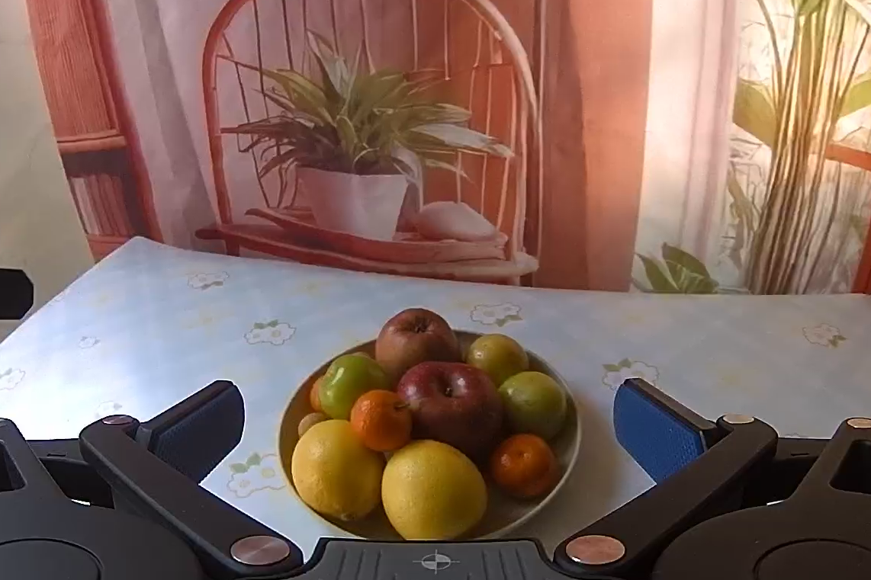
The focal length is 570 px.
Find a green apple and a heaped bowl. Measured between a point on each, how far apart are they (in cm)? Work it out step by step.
Green apple: pixel (533, 400), depth: about 34.1 cm
Heaped bowl: pixel (508, 513), depth: about 30.2 cm
Difference across the image: about 6.2 cm
Depth difference = 34.1 - 30.2 = 3.9 cm
Distance = sqrt(difference across the image^2 + depth difference^2) = sqrt(6.2^2 + 3.9^2) = 7.3 cm
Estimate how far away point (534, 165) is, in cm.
58.9
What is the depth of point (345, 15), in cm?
55.4
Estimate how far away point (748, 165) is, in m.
0.526
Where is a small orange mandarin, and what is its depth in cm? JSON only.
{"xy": [525, 469], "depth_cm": 30.7}
